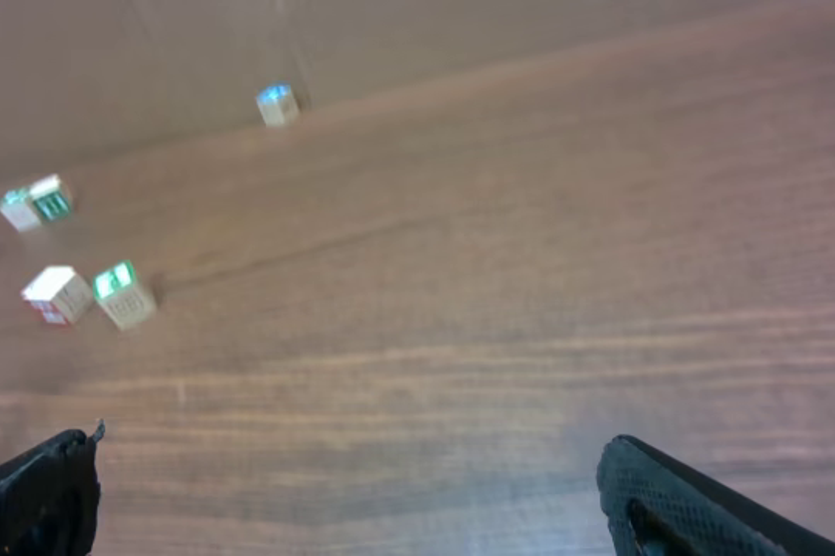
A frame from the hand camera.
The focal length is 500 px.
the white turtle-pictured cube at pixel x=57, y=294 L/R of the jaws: left
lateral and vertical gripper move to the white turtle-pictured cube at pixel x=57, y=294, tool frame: 22cm to the left and 9cm down
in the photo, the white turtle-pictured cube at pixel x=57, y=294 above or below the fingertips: above
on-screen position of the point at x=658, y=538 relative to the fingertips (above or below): below
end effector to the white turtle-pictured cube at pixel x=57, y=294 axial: 25cm
